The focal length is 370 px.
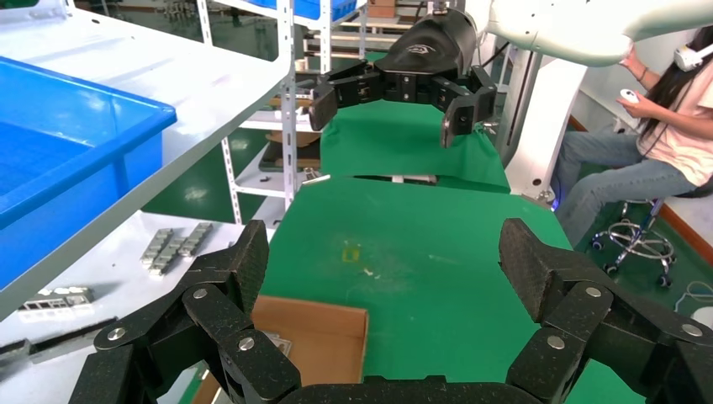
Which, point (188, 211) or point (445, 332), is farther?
point (188, 211)

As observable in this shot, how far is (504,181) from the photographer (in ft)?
4.464

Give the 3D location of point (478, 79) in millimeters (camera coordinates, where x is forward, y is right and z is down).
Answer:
(296, 98, -103)

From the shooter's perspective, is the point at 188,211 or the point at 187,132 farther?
the point at 188,211

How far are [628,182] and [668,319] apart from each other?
1808mm

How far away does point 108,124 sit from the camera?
0.382 metres

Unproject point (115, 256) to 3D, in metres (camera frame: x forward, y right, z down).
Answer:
(0.840, -0.559, 0.115)

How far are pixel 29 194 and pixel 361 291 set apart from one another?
470mm

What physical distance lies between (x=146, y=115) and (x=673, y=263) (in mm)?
2635

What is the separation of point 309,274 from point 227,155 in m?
1.239

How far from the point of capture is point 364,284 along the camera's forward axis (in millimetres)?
636

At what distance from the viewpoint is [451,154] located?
1396 mm

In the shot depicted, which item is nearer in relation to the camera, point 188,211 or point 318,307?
point 318,307

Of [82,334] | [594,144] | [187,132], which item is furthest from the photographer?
[594,144]

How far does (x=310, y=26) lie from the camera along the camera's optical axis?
1.317 meters

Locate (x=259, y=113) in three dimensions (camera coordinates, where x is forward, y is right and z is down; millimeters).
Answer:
(1662, -445, -424)

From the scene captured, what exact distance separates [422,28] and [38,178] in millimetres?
338

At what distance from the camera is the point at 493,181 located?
1361 millimetres

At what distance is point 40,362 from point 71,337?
53 mm

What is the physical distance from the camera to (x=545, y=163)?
75.52 inches

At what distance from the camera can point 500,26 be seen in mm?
534

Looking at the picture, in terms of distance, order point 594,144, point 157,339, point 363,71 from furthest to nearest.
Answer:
point 594,144
point 363,71
point 157,339

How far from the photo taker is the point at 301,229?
75.6cm
